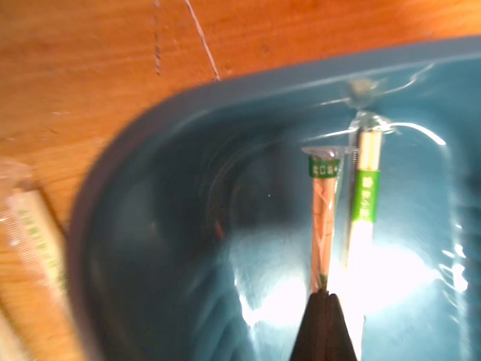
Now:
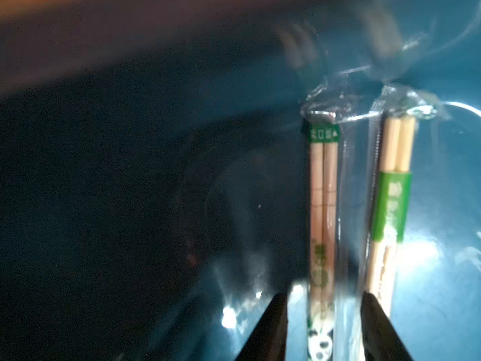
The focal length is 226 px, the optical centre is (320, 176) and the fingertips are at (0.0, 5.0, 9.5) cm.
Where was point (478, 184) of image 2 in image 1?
[428, 183]
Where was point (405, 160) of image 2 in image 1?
[374, 161]
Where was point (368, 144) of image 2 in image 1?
[349, 151]
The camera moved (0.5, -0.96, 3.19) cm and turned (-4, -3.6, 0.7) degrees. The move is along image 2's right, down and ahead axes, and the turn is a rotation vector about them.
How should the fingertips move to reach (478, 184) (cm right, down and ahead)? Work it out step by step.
Match in image 1: (428, 183)
Lens distortion: small
Without the rotation = (428, 183) rotated by (4, 3.6, -0.7) degrees = (446, 166)
Parallax in x = 446 - 478 = -32 px
Pixels from centre = 446 - 320 = 126 px
Depth = (focal length * move right - pixels from centre * move ahead) / parallax = (226 * 0.5 - 126 * 3.19) / (-32) = (113 - 401.94) / (-32) = -288.94 / (-32) = 9.0 cm
Right of the camera = (x - centre x) * depth / focal length = (478 - 320) * 9.0 / 226 = 6.3 cm
Down from the camera = (y - centre y) * depth / focal length = (184 - 176) * 9.0 / 226 = 0.3 cm
Offset = (right, down, depth) - fingertips = (6.3, 0.3, 9.0) - (0.0, 5.0, 9.5) = (6.3, -4.7, -0.5) cm
Would closing now pinch that exact spot? no
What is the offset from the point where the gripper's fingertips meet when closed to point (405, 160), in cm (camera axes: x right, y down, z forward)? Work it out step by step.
Match in image 1: (374, 161)
Lens distortion: small, but non-square pixels can throw off triangulation
Depth by eye ~ 8.2 cm
Right of the camera = (x - centre x) * depth / focal length = (405 - 320) * 8.2 / 226 = 3.1 cm
Down from the camera = (y - centre y) * depth / focal length = (160 - 176) * 8.2 / 226 = -0.6 cm
Offset = (right, down, depth) - fingertips = (3.1, -0.6, 8.2) - (0.0, 5.0, 9.5) = (3.1, -5.6, -1.3) cm
Would closing now pinch that exact spot? no
